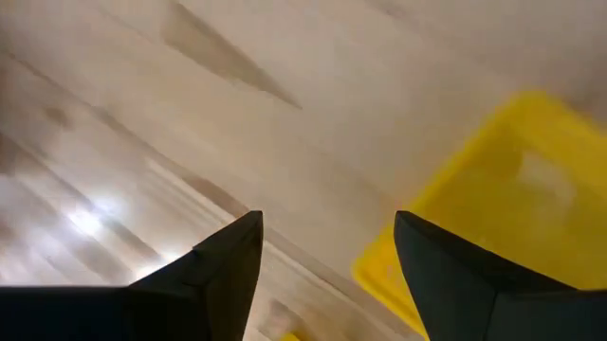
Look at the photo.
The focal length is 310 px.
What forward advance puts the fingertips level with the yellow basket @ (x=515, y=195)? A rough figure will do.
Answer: Around 5 cm.
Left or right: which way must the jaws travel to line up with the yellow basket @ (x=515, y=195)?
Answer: Right.
